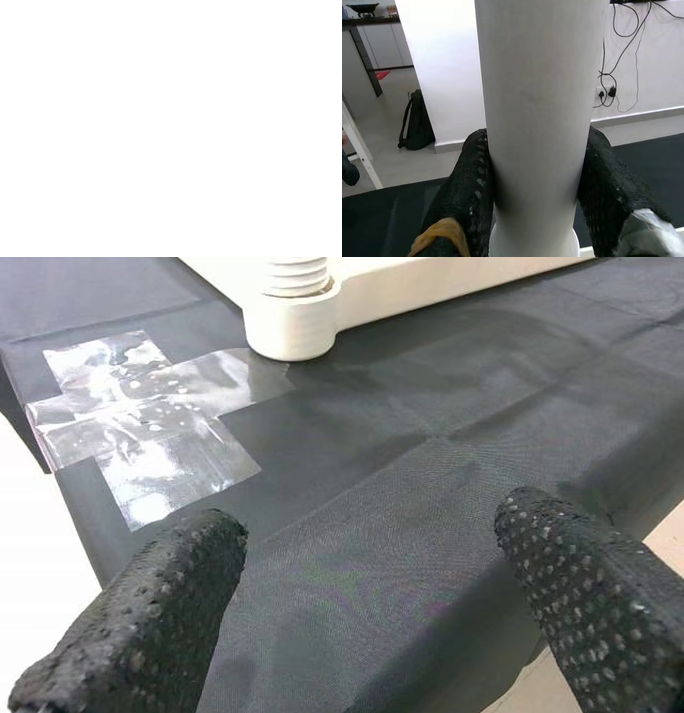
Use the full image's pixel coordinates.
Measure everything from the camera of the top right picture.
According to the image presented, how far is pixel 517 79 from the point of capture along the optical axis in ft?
0.182

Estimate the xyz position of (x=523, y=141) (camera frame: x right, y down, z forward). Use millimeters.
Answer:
(3, 4, 62)

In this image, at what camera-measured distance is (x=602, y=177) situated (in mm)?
63

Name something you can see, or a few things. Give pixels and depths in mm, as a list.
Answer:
- leg (540, 106): 57 mm

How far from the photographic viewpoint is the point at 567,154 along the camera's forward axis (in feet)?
0.211

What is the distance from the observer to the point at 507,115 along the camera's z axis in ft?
0.198

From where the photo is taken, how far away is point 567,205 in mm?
76

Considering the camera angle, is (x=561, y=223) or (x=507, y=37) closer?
(x=507, y=37)

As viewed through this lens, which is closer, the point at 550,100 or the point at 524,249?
the point at 550,100

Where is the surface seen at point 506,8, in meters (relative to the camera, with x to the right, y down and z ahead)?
(-0.002, -0.028, 0.052)

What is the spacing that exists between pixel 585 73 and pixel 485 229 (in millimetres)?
52

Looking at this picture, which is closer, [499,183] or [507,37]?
[507,37]

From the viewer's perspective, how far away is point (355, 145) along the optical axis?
997 millimetres

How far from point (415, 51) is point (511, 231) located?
1204mm

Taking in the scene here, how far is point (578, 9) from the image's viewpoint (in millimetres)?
51

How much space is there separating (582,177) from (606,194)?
1.6cm

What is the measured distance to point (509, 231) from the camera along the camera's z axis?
0.083m

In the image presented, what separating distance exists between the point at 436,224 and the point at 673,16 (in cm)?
164.6
